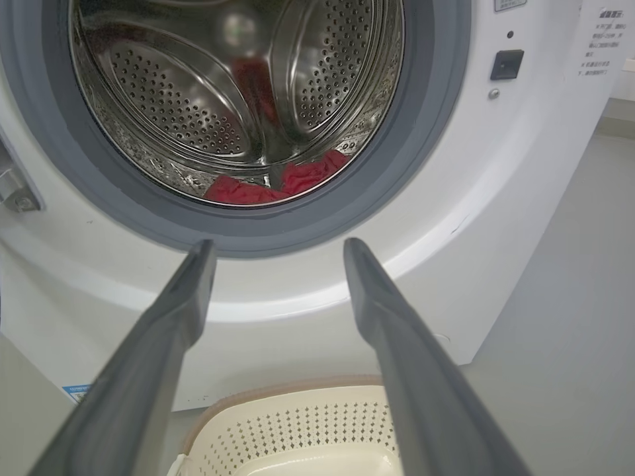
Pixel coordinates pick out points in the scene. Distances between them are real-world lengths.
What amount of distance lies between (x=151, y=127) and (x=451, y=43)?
562 millimetres

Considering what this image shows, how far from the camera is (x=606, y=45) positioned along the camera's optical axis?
0.259 meters

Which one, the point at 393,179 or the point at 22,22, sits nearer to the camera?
the point at 22,22

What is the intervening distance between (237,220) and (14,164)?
8.15 inches

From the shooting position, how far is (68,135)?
0.770 feet

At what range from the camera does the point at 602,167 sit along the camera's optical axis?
1.087m

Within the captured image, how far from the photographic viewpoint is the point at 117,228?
11.65 inches

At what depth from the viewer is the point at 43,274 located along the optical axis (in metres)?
0.286

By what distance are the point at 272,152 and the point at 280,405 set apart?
49.0 centimetres

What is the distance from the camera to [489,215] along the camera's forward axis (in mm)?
349

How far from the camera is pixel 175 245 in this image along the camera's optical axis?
317mm

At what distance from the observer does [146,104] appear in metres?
0.586

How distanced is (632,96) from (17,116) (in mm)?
1994

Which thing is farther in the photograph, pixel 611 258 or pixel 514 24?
pixel 611 258

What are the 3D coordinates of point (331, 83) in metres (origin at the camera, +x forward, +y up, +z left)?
(0.636, 0.302, -0.026)

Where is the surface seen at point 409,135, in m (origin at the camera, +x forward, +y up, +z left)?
(0.299, 0.092, -0.081)

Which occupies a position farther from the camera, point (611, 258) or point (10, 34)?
point (611, 258)

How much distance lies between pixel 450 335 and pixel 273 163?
471mm

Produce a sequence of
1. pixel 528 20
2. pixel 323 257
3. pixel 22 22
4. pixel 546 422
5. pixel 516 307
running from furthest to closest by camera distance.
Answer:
pixel 516 307, pixel 546 422, pixel 323 257, pixel 528 20, pixel 22 22

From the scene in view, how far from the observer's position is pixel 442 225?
14.27 inches

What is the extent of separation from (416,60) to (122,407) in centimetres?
31.8

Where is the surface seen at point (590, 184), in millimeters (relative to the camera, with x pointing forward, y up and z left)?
(1014, 158, -803)

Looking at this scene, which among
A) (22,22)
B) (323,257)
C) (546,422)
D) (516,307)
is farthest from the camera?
(516,307)
